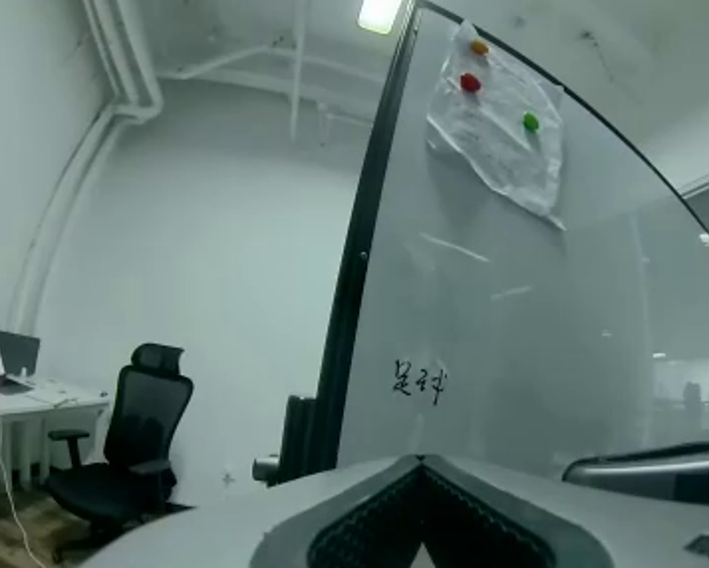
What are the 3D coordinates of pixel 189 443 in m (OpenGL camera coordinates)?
(-1.138, -1.021, -1.794)

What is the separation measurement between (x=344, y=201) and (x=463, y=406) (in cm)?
235.7

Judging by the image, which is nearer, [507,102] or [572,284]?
[572,284]

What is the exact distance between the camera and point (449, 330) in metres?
0.244

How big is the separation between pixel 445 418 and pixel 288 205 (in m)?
2.302

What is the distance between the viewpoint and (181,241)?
2086 millimetres

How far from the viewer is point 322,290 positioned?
7.309 feet

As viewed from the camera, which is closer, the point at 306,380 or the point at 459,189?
the point at 459,189

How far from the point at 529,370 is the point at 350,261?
8.00 inches

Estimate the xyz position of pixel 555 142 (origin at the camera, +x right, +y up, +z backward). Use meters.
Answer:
(0.277, 0.215, -0.352)

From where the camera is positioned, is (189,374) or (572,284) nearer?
(572,284)

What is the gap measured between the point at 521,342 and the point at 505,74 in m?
0.401

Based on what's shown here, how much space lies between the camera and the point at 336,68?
2181 mm

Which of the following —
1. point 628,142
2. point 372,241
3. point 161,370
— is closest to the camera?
point 372,241

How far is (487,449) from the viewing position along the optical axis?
224mm

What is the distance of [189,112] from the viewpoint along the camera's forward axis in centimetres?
231.2

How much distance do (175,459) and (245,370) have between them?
781 mm

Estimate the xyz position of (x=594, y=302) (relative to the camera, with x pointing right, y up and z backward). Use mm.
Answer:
(302, -20, -303)

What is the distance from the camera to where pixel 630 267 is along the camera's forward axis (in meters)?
0.348

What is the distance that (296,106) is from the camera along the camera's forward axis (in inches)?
92.23

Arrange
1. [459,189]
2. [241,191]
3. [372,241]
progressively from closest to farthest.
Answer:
[372,241] → [459,189] → [241,191]

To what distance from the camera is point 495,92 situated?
34.7 cm

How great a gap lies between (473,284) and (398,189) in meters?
0.112
